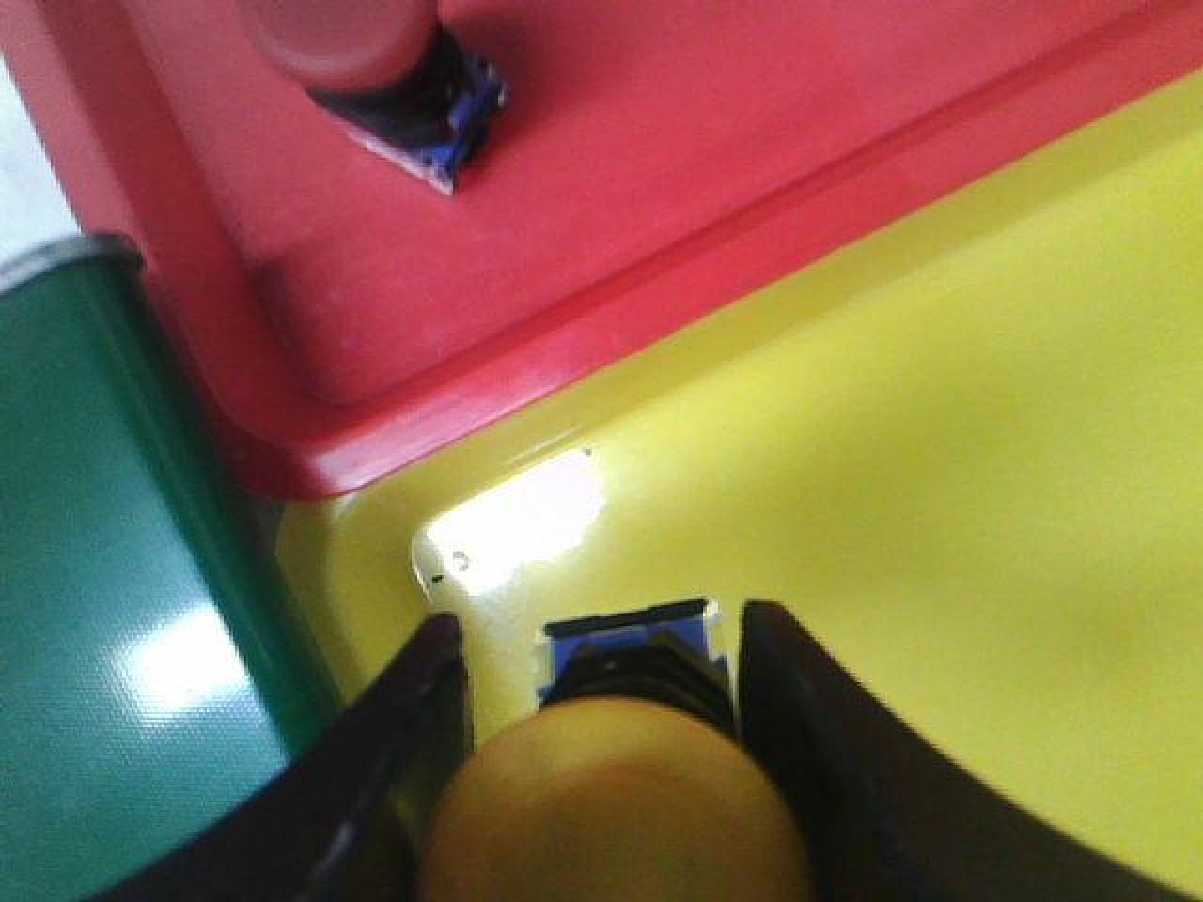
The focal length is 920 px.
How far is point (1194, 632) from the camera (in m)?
0.226
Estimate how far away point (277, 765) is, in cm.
17.4
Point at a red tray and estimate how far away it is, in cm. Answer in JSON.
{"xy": [621, 205], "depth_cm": 24.1}
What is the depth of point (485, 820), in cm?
8.2
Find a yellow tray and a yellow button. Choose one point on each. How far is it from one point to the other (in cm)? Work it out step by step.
Yellow tray: at (942, 487), depth ≈ 23.2 cm
Yellow button: at (613, 797), depth ≈ 8.2 cm
Gap across the image ≈ 8.7 cm
Depth gap = 23.2 - 8.2 = 15.0 cm
Distance = √(gap across the image² + depth gap²) = √(8.7² + 15.0²) = 17.3 cm
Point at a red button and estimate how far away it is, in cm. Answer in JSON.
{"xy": [346, 36], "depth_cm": 17.2}
